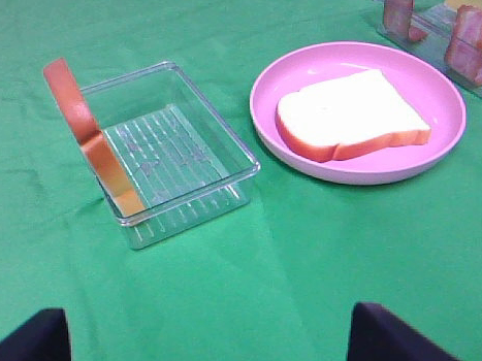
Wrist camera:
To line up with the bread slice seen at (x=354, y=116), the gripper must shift right.
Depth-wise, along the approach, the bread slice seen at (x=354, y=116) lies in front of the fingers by 0.403 metres.
